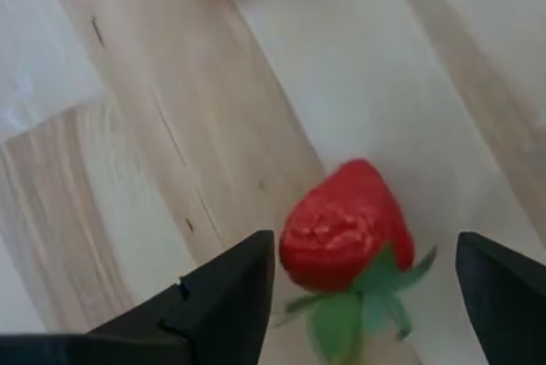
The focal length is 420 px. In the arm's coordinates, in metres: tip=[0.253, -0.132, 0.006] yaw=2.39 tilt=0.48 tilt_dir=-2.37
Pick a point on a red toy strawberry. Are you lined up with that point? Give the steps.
Red toy strawberry: pixel (346, 247)
Going straight down, the gripper lands at: (368, 249)
Offset right in the image ~ -0.006 m
Offset up in the image ~ 0.001 m
Image right, in the arm's axes = (cos(yaw), sin(yaw)) = (cos(2.39), sin(2.39)) = (-0.731, 0.683)
Image up, in the arm's axes = (-sin(yaw), cos(yaw)) = (-0.683, -0.731)
Move = offset right * image right + offset up * image up = -0.006 * (-0.731, 0.683) + 0.001 * (-0.683, -0.731) = (0.004, -0.005) m
Target = tip + move = (0.253, -0.132) + (0.004, -0.005) = (0.257, -0.137) m
Length of the move = sqrt(0.004**2 + (-0.005)**2) = 0.006 m
Lined up (within 0.02 m)? 0.006 < 0.02, so yes
